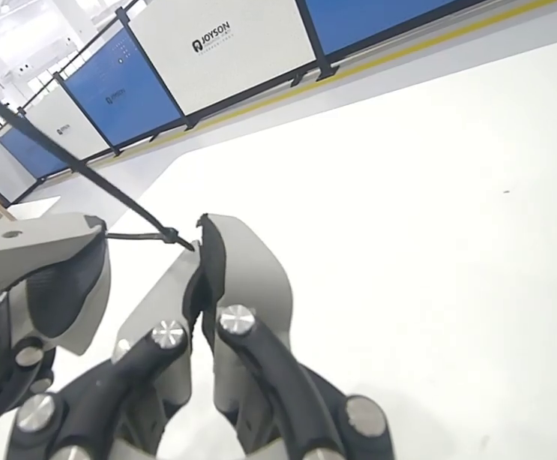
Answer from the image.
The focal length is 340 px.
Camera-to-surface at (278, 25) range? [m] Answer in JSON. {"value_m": 1.90}
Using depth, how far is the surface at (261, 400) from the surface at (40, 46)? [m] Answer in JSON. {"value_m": 5.76}
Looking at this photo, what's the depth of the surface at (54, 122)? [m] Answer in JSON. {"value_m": 3.14}
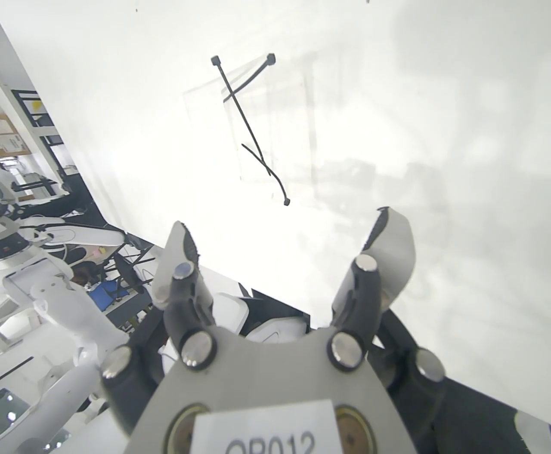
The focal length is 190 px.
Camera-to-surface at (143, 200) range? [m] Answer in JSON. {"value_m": 0.42}
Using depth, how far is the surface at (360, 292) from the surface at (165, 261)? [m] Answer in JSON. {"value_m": 0.09}
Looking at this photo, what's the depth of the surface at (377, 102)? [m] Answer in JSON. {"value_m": 0.13}
